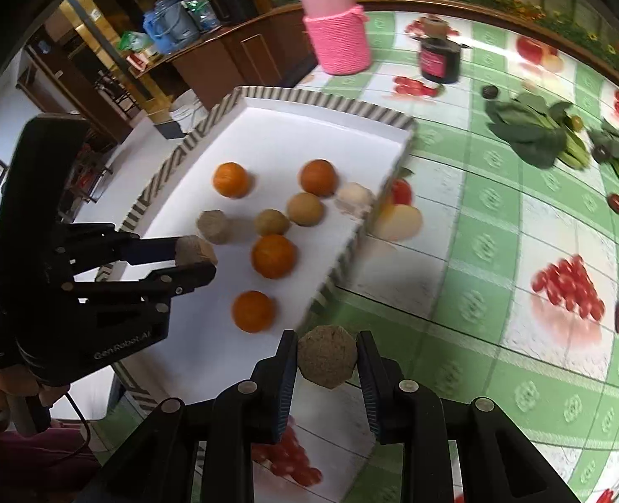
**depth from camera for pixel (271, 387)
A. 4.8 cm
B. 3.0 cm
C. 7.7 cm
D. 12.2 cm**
C.

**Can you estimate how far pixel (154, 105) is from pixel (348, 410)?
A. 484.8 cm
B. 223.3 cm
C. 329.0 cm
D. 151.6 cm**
B.

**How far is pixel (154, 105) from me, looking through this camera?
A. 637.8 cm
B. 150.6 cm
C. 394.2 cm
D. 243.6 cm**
B.

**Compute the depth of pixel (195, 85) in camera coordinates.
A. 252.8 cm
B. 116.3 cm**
B.

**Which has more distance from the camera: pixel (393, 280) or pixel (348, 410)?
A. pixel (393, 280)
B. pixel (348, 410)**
A.

